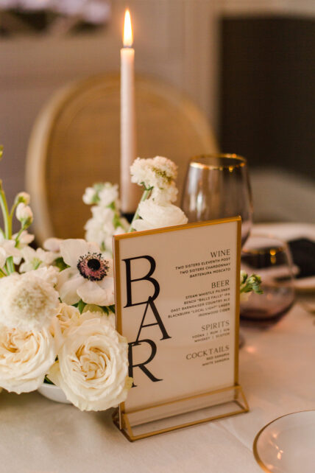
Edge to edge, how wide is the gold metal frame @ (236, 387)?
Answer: Roughly 11.3 centimeters.
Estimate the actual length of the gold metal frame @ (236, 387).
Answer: Roughly 19.2 centimeters.
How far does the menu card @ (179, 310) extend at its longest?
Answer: Roughly 18.1 centimeters.
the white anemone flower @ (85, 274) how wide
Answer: Roughly 6.7 centimeters.
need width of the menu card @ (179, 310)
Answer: Roughly 11.5 centimeters.
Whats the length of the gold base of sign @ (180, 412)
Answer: Roughly 12.6 centimeters.
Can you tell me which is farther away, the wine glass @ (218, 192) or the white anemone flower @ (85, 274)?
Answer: The wine glass.
